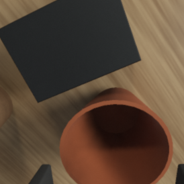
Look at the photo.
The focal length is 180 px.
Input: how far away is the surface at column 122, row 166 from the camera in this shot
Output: Approximately 0.176 m.
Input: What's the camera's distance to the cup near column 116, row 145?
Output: It's about 0.207 m away.
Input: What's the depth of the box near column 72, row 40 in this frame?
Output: Roughly 0.136 m.
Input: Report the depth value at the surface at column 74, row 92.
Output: The surface at column 74, row 92 sits about 0.226 m away.
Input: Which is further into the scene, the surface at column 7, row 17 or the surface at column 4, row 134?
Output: Farther: the surface at column 4, row 134
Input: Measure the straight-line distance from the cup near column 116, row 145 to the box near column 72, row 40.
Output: It's about 0.128 m.
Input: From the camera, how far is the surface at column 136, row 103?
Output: 0.125 m or so.
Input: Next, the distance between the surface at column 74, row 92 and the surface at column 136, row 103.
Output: ~0.113 m
